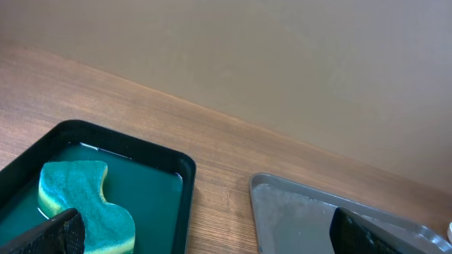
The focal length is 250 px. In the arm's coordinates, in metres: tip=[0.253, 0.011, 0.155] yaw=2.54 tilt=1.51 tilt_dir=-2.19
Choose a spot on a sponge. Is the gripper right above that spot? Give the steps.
Sponge: at (72, 179)
Going straight down, the gripper lands: below the picture
Offset right in the picture ≈ -0.100 m
Offset up in the picture ≈ 0.132 m
Picture right, in the arm's axes = (cos(yaw), sin(yaw)) = (cos(2.54), sin(2.54)) = (-0.824, 0.566)
Picture up, in the arm's axes = (-sin(yaw), cos(yaw)) = (-0.566, -0.824)
Move = offset right * picture right + offset up * picture up = -0.100 * (-0.824, 0.566) + 0.132 * (-0.566, -0.824) = (0.008, -0.165) m
Target = tip + move = (0.253, 0.011) + (0.008, -0.165) = (0.261, -0.154) m
Length of the move = sqrt(0.008^2 + (-0.165)^2) = 0.165 m
Lined up (within 0.02 m)? 0.165 >= 0.02, so no
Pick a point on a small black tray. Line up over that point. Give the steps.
Small black tray: at (75, 131)
Going straight down, the gripper lands: below the picture
Offset right in the picture ≈ -0.139 m
Offset up in the picture ≈ 0.225 m
Picture right, in the arm's axes = (cos(yaw), sin(yaw)) = (cos(2.54), sin(2.54)) = (-0.824, 0.566)
Picture up, in the arm's axes = (-sin(yaw), cos(yaw)) = (-0.566, -0.824)
Move = offset right * picture right + offset up * picture up = -0.139 * (-0.824, 0.566) + 0.225 * (-0.566, -0.824) = (-0.013, -0.264) m
Target = tip + move = (0.253, 0.011) + (-0.013, -0.264) = (0.240, -0.253) m
Length of the move = sqrt((-0.013)^2 + (-0.264)^2) = 0.264 m
Lined up before moving (within 0.02 m)? 0.264 >= 0.02, so no
